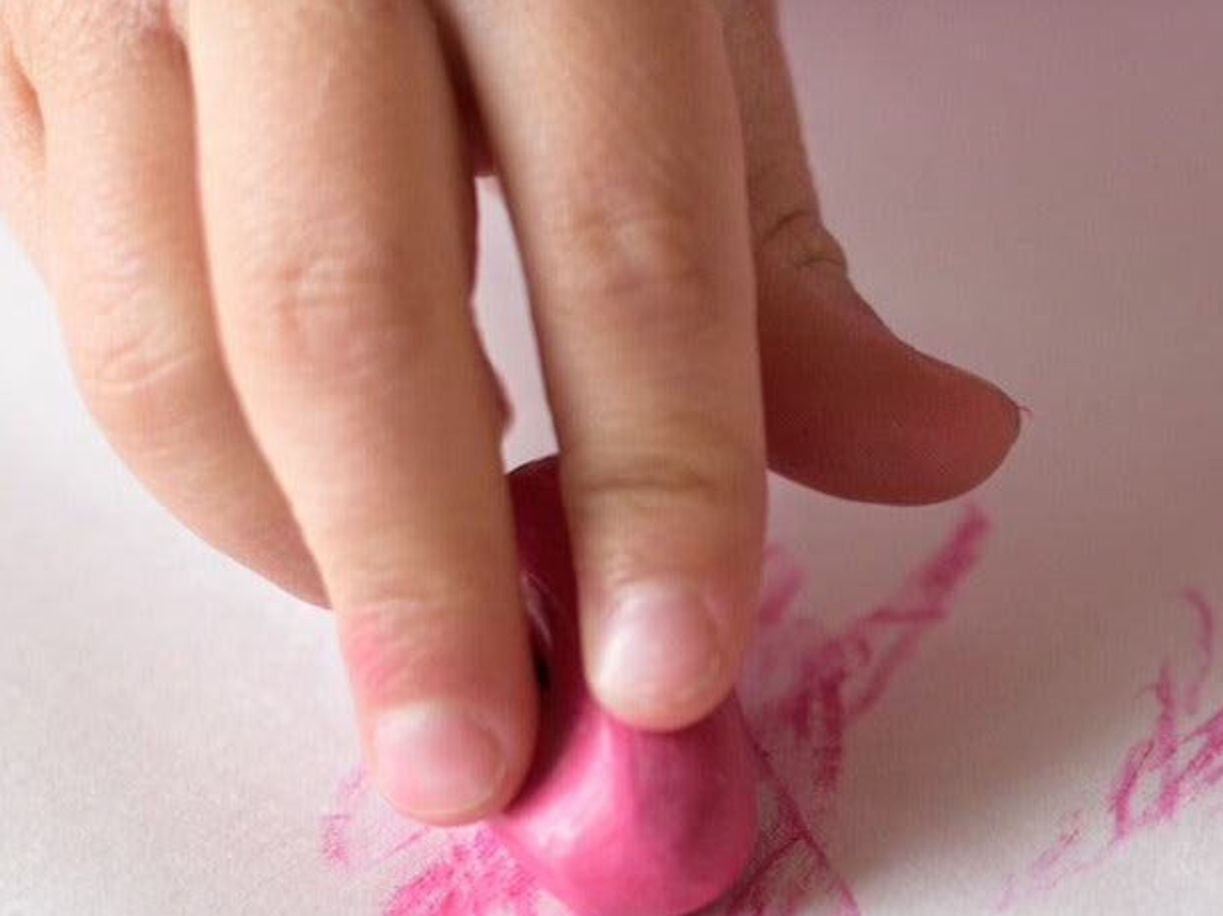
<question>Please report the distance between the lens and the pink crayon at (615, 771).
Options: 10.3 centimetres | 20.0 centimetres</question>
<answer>20.0 centimetres</answer>
